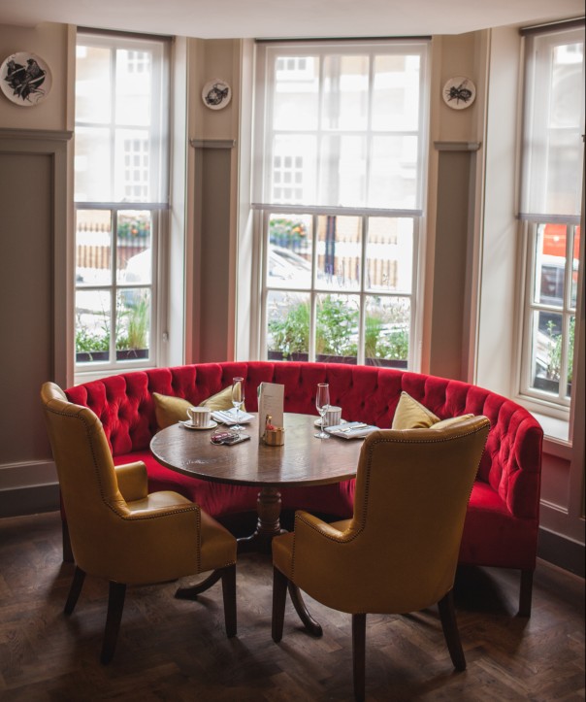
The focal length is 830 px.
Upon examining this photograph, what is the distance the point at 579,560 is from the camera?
4.14 m

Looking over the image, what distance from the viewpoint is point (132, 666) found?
3.20 meters

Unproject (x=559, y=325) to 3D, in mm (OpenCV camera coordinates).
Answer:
(1506, -143, 4691)

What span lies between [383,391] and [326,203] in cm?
123

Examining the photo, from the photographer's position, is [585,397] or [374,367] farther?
[374,367]

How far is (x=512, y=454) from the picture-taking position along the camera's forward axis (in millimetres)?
3822

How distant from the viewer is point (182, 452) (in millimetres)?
3580

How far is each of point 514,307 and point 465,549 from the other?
1716mm

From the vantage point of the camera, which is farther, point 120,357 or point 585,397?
point 120,357

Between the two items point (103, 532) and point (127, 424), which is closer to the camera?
point (103, 532)

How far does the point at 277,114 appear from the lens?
5.15 meters

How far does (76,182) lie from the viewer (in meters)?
4.99

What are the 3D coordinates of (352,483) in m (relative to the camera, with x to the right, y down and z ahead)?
(0.31, 0.68, 4.29)

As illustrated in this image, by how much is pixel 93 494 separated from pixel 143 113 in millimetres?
2786

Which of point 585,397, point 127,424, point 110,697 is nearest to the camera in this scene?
point 110,697

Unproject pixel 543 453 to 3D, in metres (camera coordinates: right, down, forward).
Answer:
(1.35, 0.55, 4.48)

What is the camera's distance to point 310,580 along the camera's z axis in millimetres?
3139

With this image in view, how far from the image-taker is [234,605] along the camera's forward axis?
3453mm

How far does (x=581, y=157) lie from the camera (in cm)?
439

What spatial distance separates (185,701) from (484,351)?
2700mm

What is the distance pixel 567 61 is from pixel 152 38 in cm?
243

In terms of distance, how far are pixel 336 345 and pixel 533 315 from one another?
122 cm

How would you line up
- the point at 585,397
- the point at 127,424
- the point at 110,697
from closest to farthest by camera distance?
the point at 110,697 → the point at 585,397 → the point at 127,424
